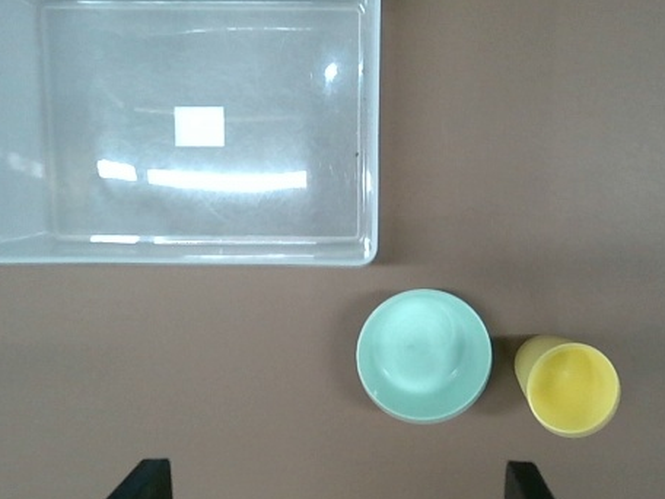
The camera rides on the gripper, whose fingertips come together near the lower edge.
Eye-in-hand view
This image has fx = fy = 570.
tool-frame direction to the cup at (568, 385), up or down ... down
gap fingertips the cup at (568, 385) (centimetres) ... 39
